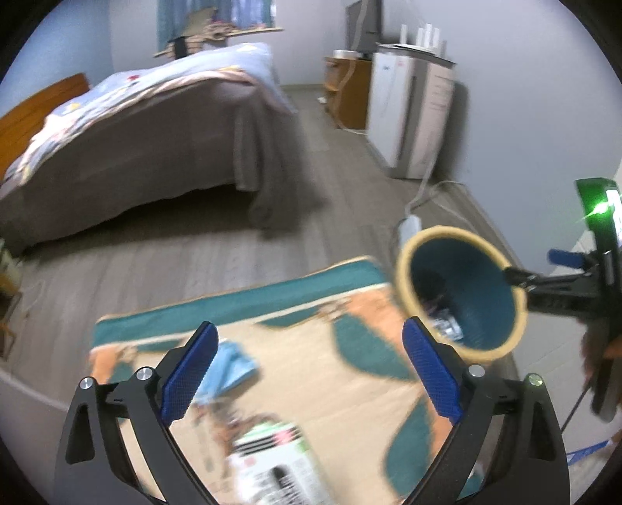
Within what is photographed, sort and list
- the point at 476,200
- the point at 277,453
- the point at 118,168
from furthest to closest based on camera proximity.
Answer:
the point at 476,200 > the point at 118,168 > the point at 277,453

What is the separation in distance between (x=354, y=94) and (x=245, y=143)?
1.021m

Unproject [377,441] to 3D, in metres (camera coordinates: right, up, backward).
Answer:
(0.074, -0.208, -0.203)

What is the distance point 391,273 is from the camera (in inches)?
25.47

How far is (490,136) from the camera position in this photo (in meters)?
0.603

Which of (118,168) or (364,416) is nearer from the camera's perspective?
(364,416)

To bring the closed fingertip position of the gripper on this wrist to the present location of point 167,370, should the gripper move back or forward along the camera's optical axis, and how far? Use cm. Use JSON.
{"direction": "back", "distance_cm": 6.1}

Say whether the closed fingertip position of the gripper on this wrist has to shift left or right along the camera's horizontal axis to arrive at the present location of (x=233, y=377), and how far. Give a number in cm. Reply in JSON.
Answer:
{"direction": "left", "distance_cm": 9.1}

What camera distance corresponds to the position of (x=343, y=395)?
0.245 metres

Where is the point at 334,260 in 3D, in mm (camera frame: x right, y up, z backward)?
(64, -11, -677)

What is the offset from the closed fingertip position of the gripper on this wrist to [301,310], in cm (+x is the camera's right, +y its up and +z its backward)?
(-1.3, -3.7, -18.2)

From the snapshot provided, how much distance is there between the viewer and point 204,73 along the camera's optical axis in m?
0.458

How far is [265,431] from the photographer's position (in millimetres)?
202

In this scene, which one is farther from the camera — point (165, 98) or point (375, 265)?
point (165, 98)

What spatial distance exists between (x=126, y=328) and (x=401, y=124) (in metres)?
1.040

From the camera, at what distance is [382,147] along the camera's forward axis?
1010 mm

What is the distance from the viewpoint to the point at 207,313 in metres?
0.306

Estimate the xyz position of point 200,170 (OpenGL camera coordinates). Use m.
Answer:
(-0.330, 0.254, -0.620)

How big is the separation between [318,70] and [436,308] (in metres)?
2.973

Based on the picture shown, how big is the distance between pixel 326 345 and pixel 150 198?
0.742 metres

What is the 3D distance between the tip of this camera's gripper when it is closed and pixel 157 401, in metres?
0.091

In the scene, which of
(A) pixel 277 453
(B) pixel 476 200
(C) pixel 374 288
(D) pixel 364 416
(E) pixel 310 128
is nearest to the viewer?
(A) pixel 277 453

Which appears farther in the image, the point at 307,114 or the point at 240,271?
the point at 307,114

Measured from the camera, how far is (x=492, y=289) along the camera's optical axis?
1.198 feet

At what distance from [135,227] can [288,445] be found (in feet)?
3.100

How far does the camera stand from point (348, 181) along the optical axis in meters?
0.951

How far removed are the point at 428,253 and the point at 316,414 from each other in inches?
12.80
